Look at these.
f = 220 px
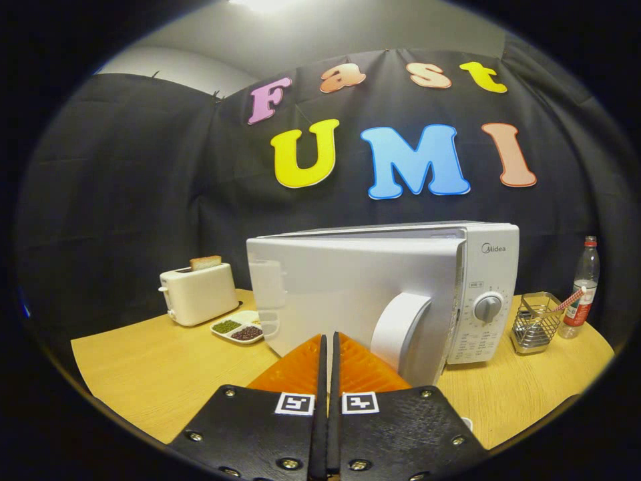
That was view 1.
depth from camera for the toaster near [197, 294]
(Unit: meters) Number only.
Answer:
0.505
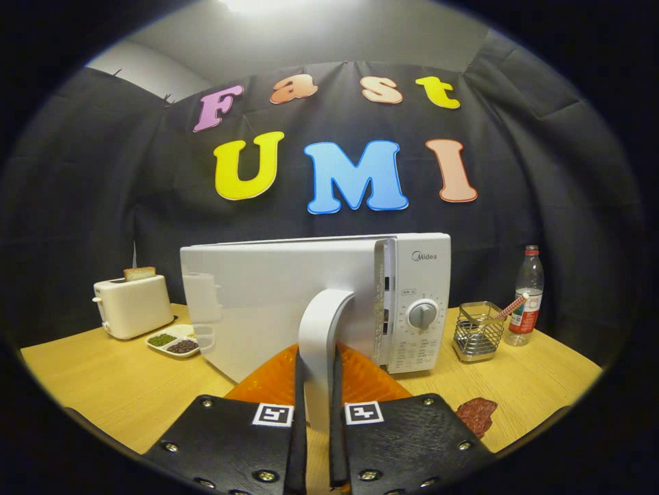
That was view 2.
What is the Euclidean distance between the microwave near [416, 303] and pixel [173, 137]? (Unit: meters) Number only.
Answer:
1.266
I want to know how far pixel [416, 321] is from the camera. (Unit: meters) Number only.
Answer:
0.265
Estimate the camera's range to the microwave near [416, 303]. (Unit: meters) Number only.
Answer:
0.264
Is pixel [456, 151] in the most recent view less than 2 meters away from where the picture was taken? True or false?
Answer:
True.
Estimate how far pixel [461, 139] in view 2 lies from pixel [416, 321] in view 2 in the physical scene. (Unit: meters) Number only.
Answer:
0.878
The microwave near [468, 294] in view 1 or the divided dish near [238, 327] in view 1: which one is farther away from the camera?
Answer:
divided dish
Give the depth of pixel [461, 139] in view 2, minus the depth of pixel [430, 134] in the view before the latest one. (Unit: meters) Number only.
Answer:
0.095
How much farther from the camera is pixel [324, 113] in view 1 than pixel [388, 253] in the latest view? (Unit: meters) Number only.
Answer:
0.500
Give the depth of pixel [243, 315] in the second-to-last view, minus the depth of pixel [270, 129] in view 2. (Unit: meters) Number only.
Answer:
-0.233
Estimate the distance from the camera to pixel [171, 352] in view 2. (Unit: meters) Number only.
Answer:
0.319
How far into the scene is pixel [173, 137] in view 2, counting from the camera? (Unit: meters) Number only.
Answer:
0.799
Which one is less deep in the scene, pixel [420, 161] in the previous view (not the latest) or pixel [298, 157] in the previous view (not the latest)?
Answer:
pixel [420, 161] in the previous view (not the latest)
